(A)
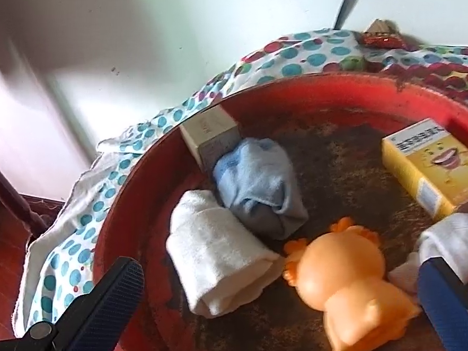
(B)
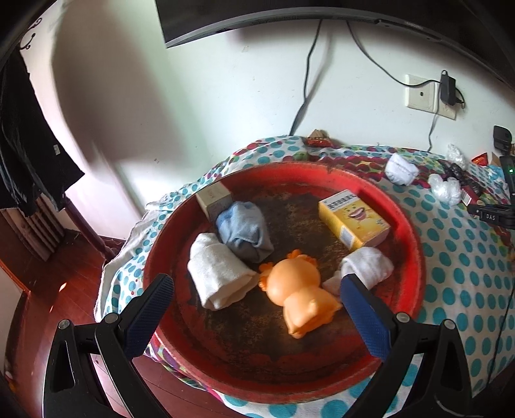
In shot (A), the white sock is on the right.
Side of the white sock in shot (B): right.
